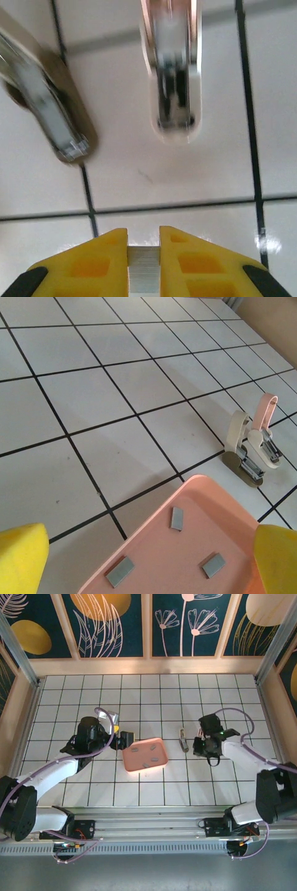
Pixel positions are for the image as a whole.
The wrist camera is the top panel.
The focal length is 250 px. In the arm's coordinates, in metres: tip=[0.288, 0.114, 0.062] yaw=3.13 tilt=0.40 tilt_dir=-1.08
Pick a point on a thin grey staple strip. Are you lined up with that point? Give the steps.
Thin grey staple strip: at (144, 271)
Spot straight below the gripper: (143, 241)
Offset right in the picture ≈ 0.002 m
Offset up in the picture ≈ -0.008 m
Picture right, in the arm's axes = (cos(yaw), sin(yaw)) = (cos(3.13), sin(3.13)) = (-1.000, 0.012)
Picture up, in the arm's axes = (-sin(yaw), cos(yaw)) = (-0.012, -1.000)
Move = offset right × picture right + offset up × picture up = 0.002 × (-1.000, 0.012) + (-0.008) × (-0.012, -1.000) = (-0.002, 0.008) m
Target = tip + move = (0.288, 0.114) + (-0.002, 0.008) = (0.286, 0.122) m
Distance to move = √((-0.002)² + 0.008²) = 0.008 m
Lined up (within 0.02 m)? 0.008 < 0.02, so yes
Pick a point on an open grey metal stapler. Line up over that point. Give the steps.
Open grey metal stapler: at (54, 120)
Spot straight below the gripper: (143, 241)
Offset right in the picture ≈ -0.055 m
Offset up in the picture ≈ 0.047 m
Picture right, in the arm's axes = (cos(yaw), sin(yaw)) = (cos(3.13), sin(3.13)) = (-1.000, 0.012)
Picture up, in the arm's axes = (-sin(yaw), cos(yaw)) = (-0.012, -1.000)
Move = offset right × picture right + offset up × picture up = -0.055 × (-1.000, 0.012) + 0.047 × (-0.012, -1.000) = (0.054, -0.048) m
Target = tip + move = (0.288, 0.114) + (0.054, -0.048) = (0.342, 0.066) m
Distance to move = √(0.054² + (-0.048)²) = 0.072 m
Lined up before the move (within 0.02 m)? 0.072 ≥ 0.02, so no
